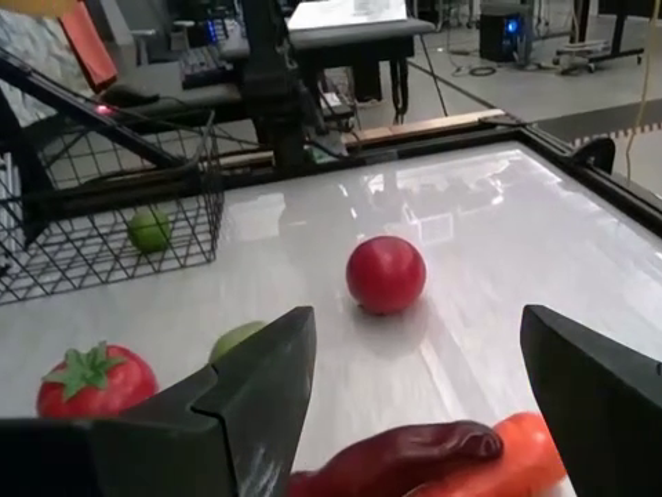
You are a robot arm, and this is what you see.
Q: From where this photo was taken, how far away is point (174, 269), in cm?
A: ~52.4 centimeters
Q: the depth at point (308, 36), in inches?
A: ~38.8 inches
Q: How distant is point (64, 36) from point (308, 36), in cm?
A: ~394.5 centimeters
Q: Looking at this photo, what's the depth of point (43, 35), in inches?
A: ~150.9 inches
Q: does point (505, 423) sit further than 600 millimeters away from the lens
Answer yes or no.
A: no
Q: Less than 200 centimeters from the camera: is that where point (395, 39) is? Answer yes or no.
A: yes
